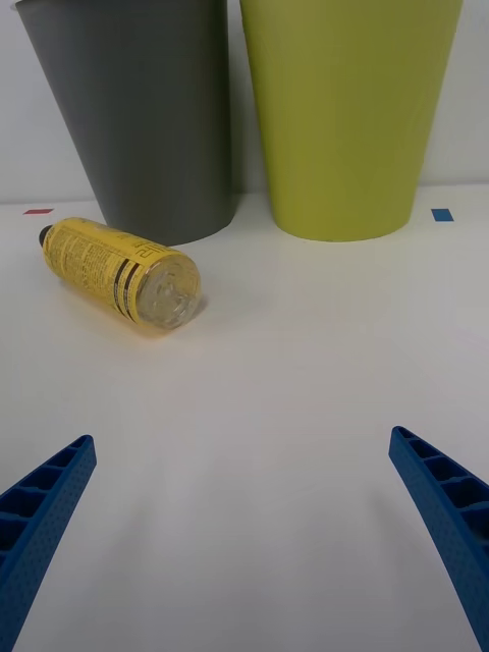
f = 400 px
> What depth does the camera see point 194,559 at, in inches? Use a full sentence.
From the viewpoint of this photo, point 194,559 is 6.9 in away.
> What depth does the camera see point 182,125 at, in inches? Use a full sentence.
From the viewpoint of this photo, point 182,125 is 15.0 in away.
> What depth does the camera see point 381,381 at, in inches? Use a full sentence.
From the viewpoint of this photo, point 381,381 is 9.9 in away.
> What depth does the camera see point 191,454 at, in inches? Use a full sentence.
From the viewpoint of this photo, point 191,454 is 8.7 in away.
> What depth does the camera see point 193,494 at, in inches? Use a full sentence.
From the viewpoint of this photo, point 193,494 is 8.0 in away.
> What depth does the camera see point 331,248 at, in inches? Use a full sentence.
From the viewpoint of this photo, point 331,248 is 16.0 in away.
